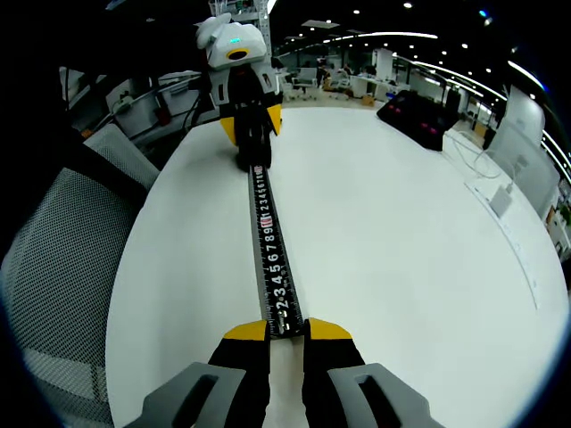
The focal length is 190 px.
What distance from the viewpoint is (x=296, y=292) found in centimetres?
14.0

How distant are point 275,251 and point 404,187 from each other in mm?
194

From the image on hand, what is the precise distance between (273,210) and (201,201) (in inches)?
4.11

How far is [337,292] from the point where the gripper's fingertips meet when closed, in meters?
0.038

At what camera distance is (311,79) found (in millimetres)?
3269

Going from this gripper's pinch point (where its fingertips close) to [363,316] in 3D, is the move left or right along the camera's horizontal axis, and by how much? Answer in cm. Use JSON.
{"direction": "right", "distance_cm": 5.3}

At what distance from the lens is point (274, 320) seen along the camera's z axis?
0.115 meters

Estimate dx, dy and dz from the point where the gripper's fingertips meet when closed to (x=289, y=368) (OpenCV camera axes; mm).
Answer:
(-3, 33, -23)

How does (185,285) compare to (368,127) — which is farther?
(368,127)

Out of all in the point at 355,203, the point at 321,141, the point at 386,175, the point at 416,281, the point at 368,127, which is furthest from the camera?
the point at 368,127

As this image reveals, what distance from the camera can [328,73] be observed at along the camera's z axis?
11.102ft

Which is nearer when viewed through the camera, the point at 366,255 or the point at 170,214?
the point at 366,255

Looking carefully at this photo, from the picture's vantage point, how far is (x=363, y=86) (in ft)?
10.066

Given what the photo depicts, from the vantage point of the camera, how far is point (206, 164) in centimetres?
29.2

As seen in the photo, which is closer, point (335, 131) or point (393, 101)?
point (335, 131)

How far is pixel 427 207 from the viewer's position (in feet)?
0.633

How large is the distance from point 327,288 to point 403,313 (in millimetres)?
68

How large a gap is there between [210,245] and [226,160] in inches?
7.08

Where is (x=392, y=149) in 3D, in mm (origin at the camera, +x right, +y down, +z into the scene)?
(194, -146, 292)

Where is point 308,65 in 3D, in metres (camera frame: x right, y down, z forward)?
(0.527, -4.172, 3.516)

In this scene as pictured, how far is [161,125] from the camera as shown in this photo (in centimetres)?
92.5

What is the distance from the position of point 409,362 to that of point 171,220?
284 mm

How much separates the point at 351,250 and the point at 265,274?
0.078 meters

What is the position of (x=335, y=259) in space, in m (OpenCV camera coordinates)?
(0.040, 0.027, 0.157)

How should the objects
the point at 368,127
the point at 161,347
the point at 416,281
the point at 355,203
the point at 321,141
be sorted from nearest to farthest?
the point at 161,347 < the point at 416,281 < the point at 355,203 < the point at 321,141 < the point at 368,127

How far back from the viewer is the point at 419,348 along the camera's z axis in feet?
0.321

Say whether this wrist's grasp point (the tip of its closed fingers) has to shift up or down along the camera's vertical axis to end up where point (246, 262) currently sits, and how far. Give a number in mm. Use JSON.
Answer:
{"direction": "up", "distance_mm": 31}
